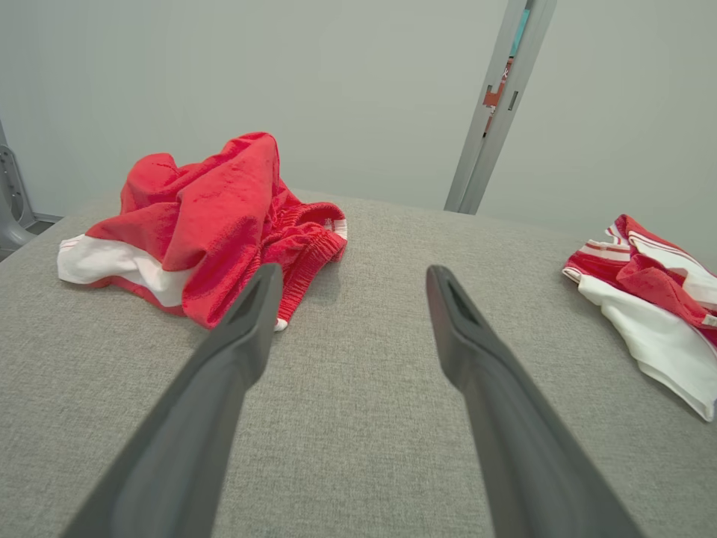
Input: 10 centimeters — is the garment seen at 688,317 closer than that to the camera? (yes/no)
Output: No.
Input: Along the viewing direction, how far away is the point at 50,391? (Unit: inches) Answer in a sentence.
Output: The point at 50,391 has a depth from the camera of 7.7 inches.
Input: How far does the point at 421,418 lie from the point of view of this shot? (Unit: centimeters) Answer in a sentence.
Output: The point at 421,418 has a depth from the camera of 22.1 centimeters.
